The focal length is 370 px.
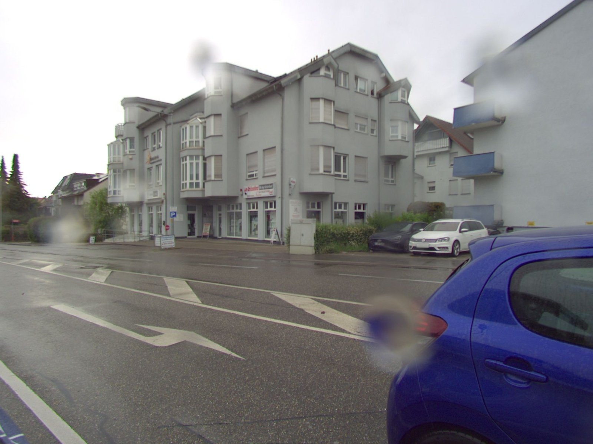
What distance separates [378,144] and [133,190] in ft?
69.5

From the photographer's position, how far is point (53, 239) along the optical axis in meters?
36.4

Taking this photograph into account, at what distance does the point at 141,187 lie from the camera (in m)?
32.1

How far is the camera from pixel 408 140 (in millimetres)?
30272

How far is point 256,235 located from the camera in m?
25.0

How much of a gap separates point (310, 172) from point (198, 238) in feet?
39.7

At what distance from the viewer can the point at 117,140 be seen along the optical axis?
34.3 meters

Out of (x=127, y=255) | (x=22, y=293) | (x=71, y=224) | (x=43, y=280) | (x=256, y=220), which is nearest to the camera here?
(x=22, y=293)

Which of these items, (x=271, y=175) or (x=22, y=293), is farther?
(x=271, y=175)

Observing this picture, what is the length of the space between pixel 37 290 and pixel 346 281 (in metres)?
7.39

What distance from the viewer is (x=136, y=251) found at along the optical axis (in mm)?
22554

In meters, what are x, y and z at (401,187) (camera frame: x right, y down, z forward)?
(8.30, -2.68, 29.60)

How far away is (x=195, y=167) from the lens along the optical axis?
26.9 m

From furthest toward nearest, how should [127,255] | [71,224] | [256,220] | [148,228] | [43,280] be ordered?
1. [71,224]
2. [148,228]
3. [256,220]
4. [127,255]
5. [43,280]

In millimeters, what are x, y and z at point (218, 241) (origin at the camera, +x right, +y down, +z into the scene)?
(-5695, 1411, 26682)

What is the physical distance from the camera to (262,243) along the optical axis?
2364 centimetres

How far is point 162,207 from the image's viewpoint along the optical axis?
28.8 metres

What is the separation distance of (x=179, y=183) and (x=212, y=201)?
286 cm

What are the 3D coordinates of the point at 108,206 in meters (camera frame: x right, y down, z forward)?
(-20.28, -1.60, 38.89)

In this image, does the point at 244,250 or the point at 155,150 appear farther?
the point at 155,150

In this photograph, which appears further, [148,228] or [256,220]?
[148,228]

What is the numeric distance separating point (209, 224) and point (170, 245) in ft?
28.3

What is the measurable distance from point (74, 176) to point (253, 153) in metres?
60.8
